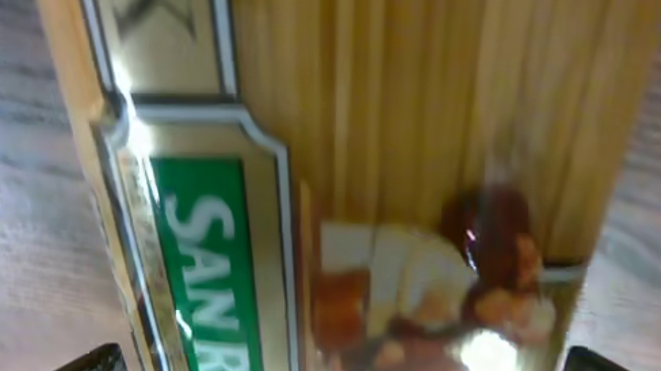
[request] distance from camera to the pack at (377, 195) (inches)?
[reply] 2.3 inches.
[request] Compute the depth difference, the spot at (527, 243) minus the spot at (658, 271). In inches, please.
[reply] -1.2 inches.
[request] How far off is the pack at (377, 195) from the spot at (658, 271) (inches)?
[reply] 3.1 inches.
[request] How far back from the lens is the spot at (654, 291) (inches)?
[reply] 3.8 inches.
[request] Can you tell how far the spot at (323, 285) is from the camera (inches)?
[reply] 2.5 inches.
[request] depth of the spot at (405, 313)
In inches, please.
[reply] 2.6 inches.
